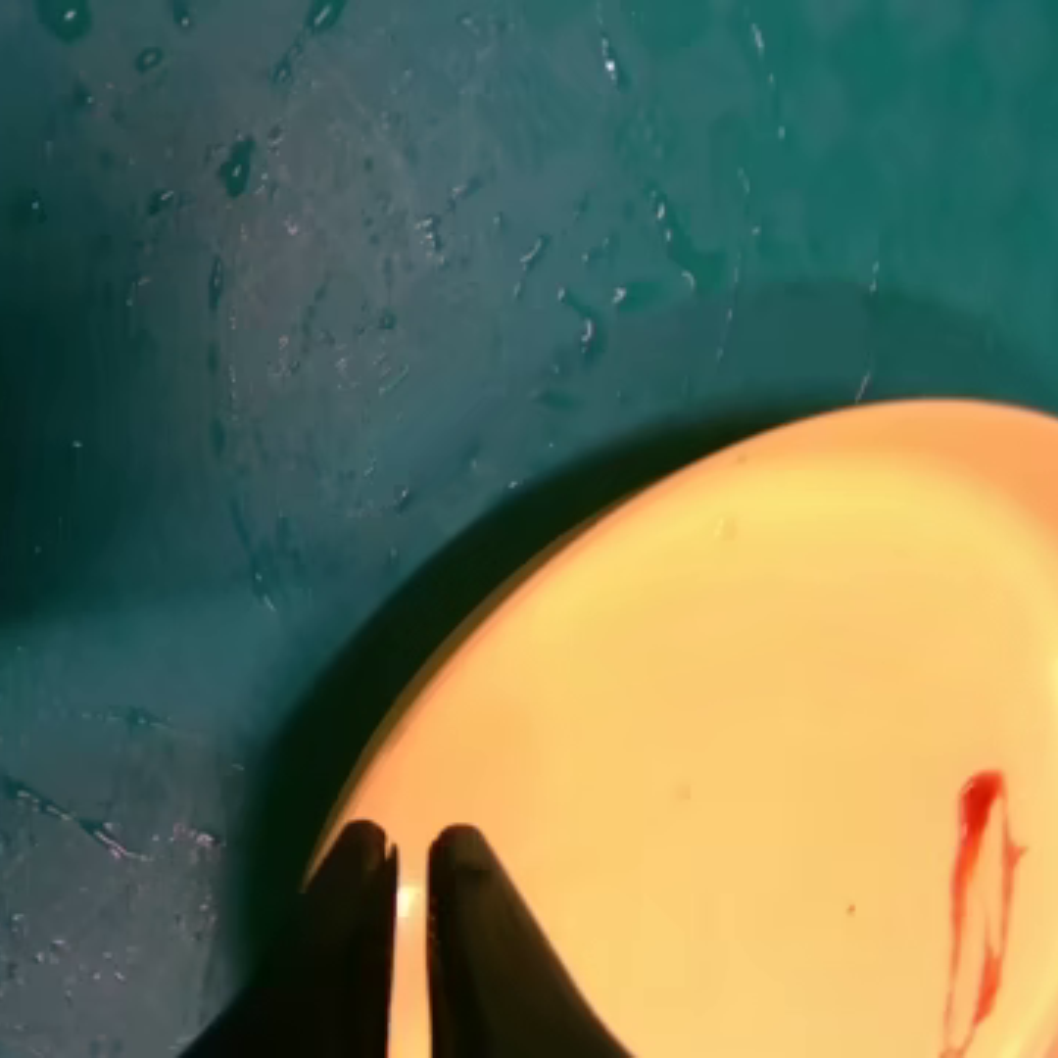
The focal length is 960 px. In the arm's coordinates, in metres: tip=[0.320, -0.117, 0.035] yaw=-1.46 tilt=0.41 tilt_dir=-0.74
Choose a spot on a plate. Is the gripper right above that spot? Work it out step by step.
Plate: pixel (850, 706)
Going straight down, the gripper lands at: (314, 722)
Offset right in the image ≈ 0.089 m
Offset up in the image ≈ -0.006 m
Image right, in the arm's axes = (cos(yaw), sin(yaw)) = (cos(-1.46), sin(-1.46)) = (0.111, -0.994)
Image up, in the arm's axes = (-sin(yaw), cos(yaw)) = (0.994, 0.111)
Move = offset right * image right + offset up * image up = 0.089 * (0.111, -0.994) + (-0.006) * (0.994, 0.111) = (0.004, -0.089) m
Target = tip + move = (0.320, -0.117) + (0.004, -0.089) = (0.324, -0.206) m
Distance to move = sqrt(0.004^2 + (-0.089)^2) = 0.089 m
Lined up (within 0.02 m)? 0.089 >= 0.02, so no
